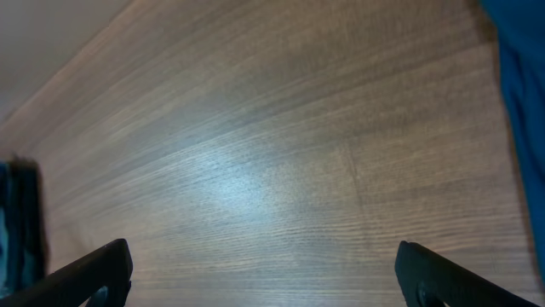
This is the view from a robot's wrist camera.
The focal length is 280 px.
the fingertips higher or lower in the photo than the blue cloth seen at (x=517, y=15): Lower.
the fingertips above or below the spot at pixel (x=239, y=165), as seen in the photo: Below.
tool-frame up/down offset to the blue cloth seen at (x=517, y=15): 0.078 meters up.
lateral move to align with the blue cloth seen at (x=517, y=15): 0.156 meters right.
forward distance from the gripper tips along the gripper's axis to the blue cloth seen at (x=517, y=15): 0.123 meters.
